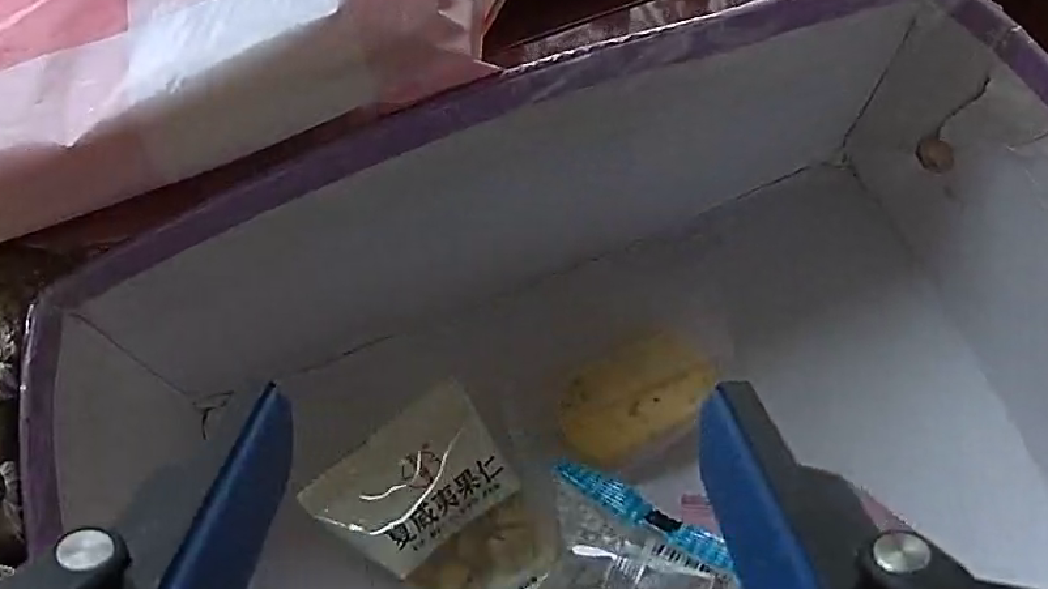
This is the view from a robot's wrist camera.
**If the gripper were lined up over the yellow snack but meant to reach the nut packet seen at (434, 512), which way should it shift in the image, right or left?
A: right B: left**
B: left

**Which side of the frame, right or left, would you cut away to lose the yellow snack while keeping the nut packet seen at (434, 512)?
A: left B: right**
B: right

